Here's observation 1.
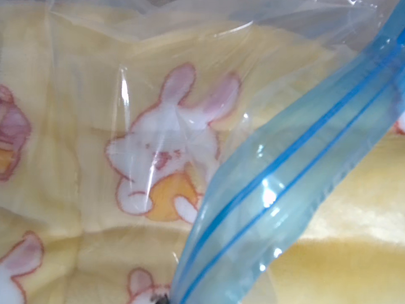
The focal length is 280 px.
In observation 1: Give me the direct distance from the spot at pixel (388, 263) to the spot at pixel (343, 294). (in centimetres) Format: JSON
{"value_cm": 2.4}
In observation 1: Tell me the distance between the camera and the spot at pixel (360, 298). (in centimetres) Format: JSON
{"value_cm": 13.3}
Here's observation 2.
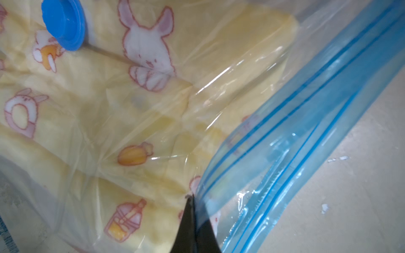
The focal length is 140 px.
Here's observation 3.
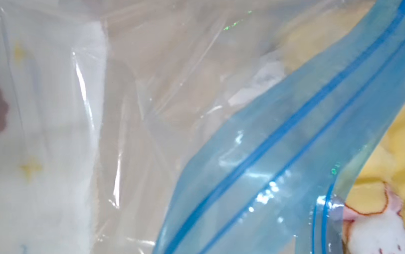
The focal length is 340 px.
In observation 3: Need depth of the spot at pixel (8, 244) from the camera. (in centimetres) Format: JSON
{"value_cm": 19.6}
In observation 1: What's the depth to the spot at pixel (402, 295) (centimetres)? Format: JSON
{"value_cm": 13.4}
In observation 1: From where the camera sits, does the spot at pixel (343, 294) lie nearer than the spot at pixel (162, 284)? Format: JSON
{"value": true}
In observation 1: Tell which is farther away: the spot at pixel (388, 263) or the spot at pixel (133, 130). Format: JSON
{"value": "spot at pixel (133, 130)"}
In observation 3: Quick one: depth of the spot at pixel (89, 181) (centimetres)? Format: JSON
{"value_cm": 22.1}
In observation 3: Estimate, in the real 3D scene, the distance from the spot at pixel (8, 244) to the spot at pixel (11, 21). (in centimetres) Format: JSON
{"value_cm": 14.2}
